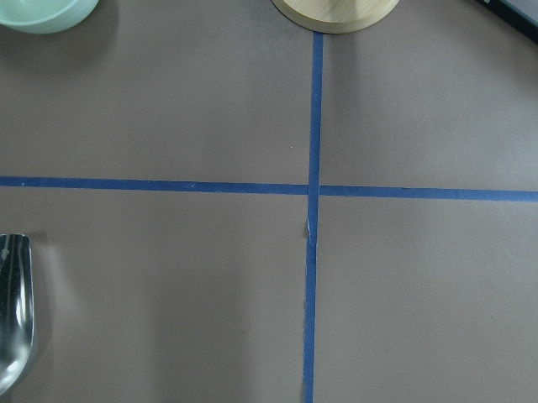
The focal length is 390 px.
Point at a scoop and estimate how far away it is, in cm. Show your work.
Location: (15, 259)
Edges: (17, 234), (17, 380)
Size in the image = 380 - 234 = 146 px
Physical size ≈ 13.5 cm
Distance from the camera = focal length × physical size / size in the image = 390 × 13.5 / 146 = 36.1 cm
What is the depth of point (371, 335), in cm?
36.9
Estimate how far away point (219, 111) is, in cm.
38.6
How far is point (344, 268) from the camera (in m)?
0.37
